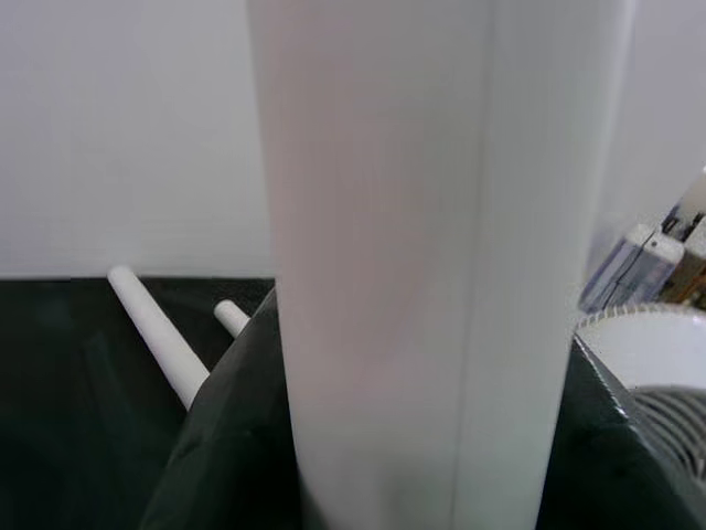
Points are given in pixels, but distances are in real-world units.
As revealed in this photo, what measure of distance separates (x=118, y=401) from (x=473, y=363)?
421mm

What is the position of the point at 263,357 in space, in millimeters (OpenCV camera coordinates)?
(-14, 14, 67)

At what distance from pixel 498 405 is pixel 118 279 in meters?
0.509

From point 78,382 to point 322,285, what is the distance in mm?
428

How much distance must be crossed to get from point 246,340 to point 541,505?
0.165ft

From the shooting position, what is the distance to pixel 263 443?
59 mm

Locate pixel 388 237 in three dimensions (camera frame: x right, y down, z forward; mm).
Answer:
(4, -3, 61)

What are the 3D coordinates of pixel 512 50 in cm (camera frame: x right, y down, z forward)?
(1.8, -2.4, 5.0)

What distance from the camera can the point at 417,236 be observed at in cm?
6.0

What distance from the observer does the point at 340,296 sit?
0.064m

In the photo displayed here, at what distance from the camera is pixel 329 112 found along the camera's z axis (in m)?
0.057

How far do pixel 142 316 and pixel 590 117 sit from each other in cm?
47.4

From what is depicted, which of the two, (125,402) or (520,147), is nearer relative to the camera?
(520,147)

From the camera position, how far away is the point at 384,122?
0.056m

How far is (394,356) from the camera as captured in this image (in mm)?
65

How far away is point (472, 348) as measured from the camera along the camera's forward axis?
0.206 feet

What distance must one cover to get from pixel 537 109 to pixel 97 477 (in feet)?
1.281

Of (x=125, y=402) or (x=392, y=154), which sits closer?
(x=392, y=154)

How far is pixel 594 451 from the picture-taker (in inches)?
2.40

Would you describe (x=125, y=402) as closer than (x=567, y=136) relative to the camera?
No

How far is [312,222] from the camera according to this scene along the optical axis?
0.207 feet
